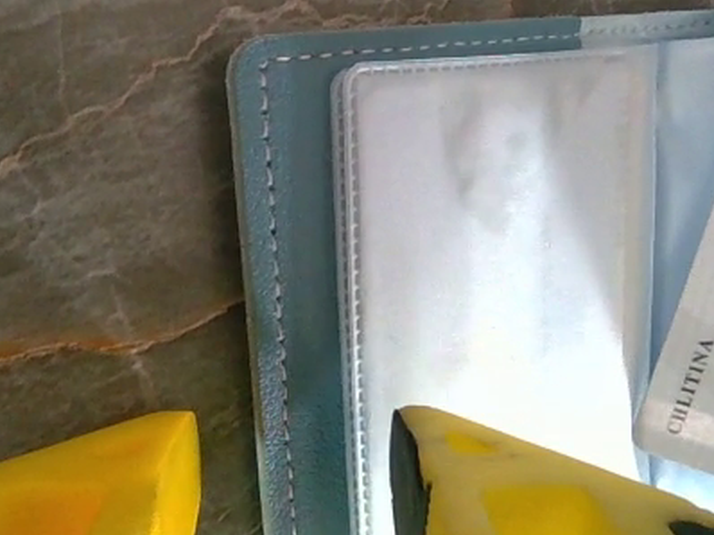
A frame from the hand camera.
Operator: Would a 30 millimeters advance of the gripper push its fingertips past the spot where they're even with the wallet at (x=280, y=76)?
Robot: Yes
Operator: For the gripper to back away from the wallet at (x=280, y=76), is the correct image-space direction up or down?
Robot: down
